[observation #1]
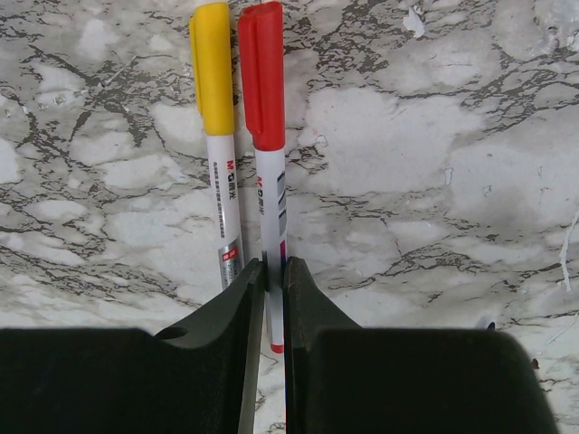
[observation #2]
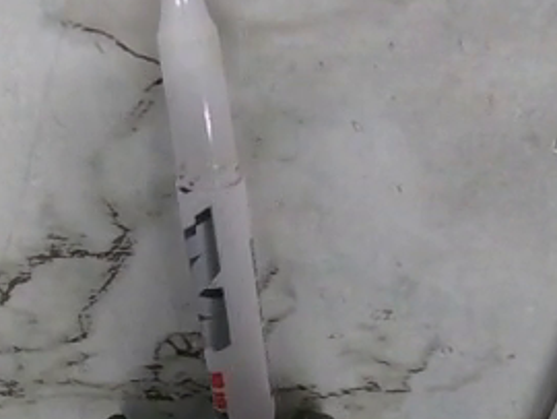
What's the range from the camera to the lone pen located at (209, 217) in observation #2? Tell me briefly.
The camera is 0.118 m from the lone pen located at (209, 217) in observation #2.
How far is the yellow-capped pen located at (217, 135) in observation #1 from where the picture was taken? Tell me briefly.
It's roughly 0.127 m from the lens.
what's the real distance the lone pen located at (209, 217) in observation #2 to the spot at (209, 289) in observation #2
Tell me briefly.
Best guess: 0.012 m.
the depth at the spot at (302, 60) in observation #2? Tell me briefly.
The camera is 0.115 m from the spot at (302, 60) in observation #2.
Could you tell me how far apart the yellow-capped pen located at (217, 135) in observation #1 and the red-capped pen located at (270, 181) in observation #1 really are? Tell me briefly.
Roughly 0.031 m.
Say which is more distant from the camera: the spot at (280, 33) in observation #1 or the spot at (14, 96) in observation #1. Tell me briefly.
The spot at (14, 96) in observation #1, it's more distant.
